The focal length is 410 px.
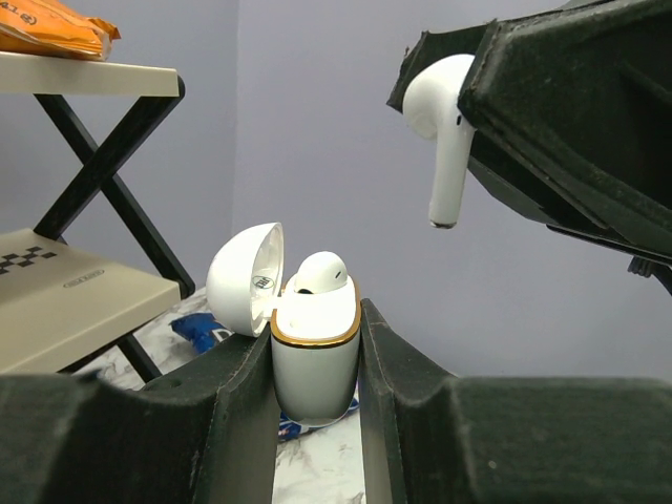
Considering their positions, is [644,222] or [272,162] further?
[272,162]

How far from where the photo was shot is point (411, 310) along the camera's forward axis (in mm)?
776

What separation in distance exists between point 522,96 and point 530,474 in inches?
2.35

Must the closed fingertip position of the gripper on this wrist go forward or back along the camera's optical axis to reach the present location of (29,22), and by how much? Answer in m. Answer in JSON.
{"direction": "forward", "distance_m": 0.100}

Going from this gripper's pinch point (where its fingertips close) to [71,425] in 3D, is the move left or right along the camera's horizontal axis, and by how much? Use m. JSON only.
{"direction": "left", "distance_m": 0.016}

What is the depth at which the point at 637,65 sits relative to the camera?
7.9 cm

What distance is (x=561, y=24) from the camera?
68mm

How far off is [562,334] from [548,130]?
2.264ft

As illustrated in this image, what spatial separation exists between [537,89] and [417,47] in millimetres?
27

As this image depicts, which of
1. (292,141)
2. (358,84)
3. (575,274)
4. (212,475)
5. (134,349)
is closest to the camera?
(212,475)

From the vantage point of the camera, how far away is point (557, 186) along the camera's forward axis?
8.5 centimetres

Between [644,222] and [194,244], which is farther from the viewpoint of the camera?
[194,244]

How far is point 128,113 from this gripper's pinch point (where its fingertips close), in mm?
334

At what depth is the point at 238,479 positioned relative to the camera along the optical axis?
74mm

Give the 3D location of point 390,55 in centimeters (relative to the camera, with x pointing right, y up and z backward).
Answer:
(8.3, 32.6, -66.0)

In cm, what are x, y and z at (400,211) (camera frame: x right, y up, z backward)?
(10.9, 8.0, -72.8)

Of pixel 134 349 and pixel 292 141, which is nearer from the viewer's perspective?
pixel 134 349

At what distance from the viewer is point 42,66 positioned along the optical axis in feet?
0.81

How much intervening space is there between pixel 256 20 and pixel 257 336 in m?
0.80

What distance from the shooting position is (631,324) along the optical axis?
0.61 m

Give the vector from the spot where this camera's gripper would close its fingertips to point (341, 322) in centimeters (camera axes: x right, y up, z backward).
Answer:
(0.7, 0.2, 4.7)

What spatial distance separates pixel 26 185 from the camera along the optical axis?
51.6cm

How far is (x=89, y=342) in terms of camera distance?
334 millimetres

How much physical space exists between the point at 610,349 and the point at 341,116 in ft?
1.91

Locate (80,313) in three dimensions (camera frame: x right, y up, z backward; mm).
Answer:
(-225, -49, -355)

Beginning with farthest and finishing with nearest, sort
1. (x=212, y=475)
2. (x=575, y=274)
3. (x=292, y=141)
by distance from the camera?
(x=292, y=141) > (x=575, y=274) > (x=212, y=475)

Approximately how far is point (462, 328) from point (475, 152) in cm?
68.6
